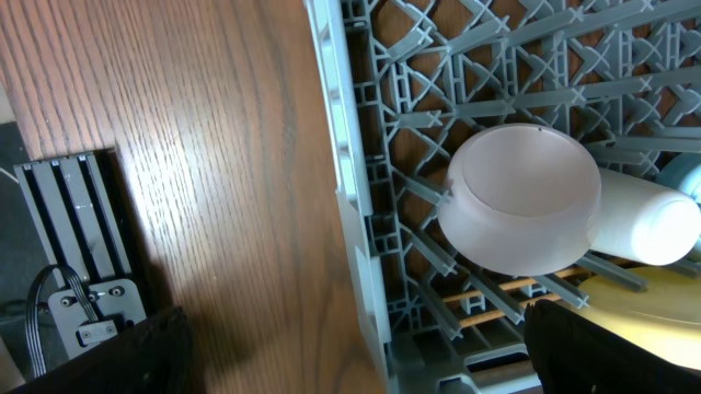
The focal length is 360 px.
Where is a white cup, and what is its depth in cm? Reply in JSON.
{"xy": [519, 215], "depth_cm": 22.6}
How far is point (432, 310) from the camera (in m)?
0.303
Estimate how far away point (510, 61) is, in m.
0.305
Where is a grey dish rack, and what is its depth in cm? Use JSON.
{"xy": [583, 69], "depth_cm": 32.2}
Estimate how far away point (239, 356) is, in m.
0.340
